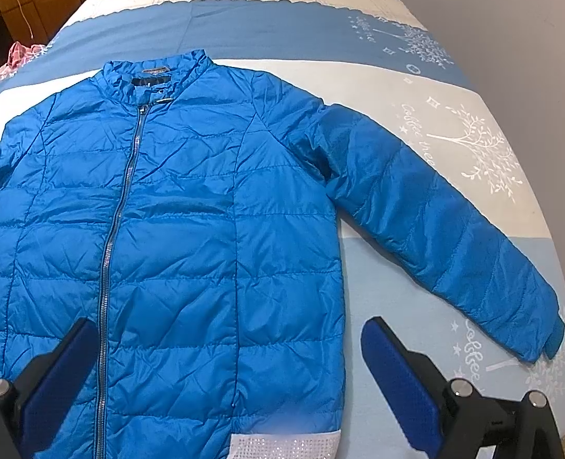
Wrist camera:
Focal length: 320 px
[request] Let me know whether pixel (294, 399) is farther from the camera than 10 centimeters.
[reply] yes
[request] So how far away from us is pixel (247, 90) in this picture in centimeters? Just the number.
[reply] 40
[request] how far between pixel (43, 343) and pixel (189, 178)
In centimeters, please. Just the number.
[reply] 23
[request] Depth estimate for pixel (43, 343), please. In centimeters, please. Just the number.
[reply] 23
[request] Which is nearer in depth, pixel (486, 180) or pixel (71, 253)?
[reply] pixel (71, 253)
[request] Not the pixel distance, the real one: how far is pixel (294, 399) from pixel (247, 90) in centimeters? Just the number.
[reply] 37
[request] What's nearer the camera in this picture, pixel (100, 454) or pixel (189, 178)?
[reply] pixel (100, 454)
